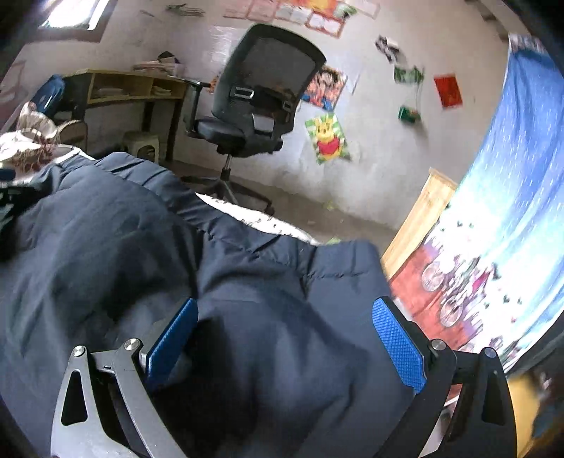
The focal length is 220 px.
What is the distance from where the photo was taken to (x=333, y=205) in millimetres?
1904

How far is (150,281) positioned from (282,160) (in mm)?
1719

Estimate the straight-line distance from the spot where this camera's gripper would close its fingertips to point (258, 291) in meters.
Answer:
0.039

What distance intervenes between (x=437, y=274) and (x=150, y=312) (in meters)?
0.870

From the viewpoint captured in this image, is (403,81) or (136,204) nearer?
(136,204)

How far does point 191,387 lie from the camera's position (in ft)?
0.298

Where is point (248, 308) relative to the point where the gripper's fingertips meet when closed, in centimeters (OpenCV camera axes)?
(-2.5, 1.3, 1.8)

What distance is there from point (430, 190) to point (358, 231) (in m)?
0.765

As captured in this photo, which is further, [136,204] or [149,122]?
[149,122]

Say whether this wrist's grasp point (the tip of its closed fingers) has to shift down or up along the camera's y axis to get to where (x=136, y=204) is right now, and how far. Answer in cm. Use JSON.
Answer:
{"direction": "up", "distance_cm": 6.4}

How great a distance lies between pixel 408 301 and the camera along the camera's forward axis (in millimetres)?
753

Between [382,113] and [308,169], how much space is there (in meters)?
0.816

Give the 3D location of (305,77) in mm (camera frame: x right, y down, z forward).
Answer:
(103, -742, 794)

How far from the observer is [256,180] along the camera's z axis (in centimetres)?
179.5

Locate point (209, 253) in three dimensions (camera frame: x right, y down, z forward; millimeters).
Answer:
(-60, 12, 171)

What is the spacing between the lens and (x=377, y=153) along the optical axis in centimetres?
163.3

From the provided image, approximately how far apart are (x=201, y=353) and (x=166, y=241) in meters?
0.084

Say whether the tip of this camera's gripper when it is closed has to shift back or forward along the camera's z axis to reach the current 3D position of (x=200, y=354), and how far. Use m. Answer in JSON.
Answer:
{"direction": "back", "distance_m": 0.021}

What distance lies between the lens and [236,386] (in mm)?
105

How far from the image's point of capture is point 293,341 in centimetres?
13.9

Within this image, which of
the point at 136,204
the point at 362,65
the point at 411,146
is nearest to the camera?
the point at 136,204

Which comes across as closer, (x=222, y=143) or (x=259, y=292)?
(x=259, y=292)

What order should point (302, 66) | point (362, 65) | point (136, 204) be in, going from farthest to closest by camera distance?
point (362, 65), point (302, 66), point (136, 204)

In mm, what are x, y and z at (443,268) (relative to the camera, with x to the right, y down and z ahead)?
(601, 113, 643)

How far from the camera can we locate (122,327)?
93mm

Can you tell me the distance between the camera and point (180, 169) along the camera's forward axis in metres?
1.528

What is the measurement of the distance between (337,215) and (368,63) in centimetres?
136.1
